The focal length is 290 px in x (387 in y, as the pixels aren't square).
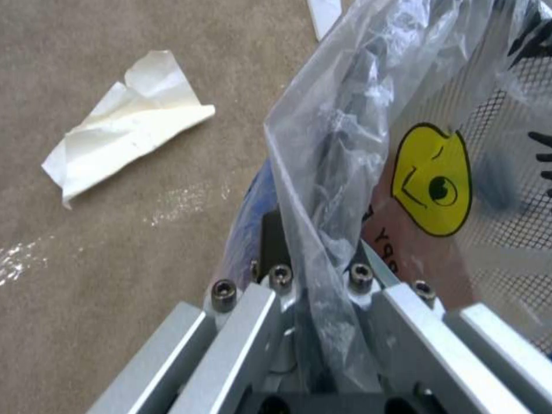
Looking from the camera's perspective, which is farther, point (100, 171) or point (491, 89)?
point (100, 171)

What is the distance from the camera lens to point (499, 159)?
0.540 feet

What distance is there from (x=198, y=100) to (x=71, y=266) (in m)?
0.299

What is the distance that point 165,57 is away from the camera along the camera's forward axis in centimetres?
45.8

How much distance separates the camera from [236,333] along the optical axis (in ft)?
0.249

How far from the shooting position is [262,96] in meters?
0.590

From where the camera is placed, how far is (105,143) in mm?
433

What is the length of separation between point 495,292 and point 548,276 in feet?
0.094

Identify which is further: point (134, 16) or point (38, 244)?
point (134, 16)

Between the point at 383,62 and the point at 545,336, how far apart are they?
17.1 centimetres

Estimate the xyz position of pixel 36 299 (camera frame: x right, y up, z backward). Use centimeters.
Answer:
(-31.4, -9.1, -36.9)

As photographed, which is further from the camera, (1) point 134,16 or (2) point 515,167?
(1) point 134,16

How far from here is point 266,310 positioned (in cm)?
8.4

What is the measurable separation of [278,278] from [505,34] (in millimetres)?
136

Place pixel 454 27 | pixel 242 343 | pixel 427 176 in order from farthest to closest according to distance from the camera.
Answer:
pixel 427 176 > pixel 454 27 > pixel 242 343

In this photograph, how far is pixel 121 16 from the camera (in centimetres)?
58.2

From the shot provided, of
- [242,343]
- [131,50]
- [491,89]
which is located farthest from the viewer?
[131,50]

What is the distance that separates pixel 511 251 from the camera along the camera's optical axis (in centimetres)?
18.0

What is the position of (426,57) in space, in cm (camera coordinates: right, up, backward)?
(6.5, 4.8, -12.3)

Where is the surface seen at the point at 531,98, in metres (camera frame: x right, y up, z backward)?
(0.128, 0.041, -0.142)

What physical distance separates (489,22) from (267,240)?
127mm

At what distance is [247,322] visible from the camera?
3.14 inches

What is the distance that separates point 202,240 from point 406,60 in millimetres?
383
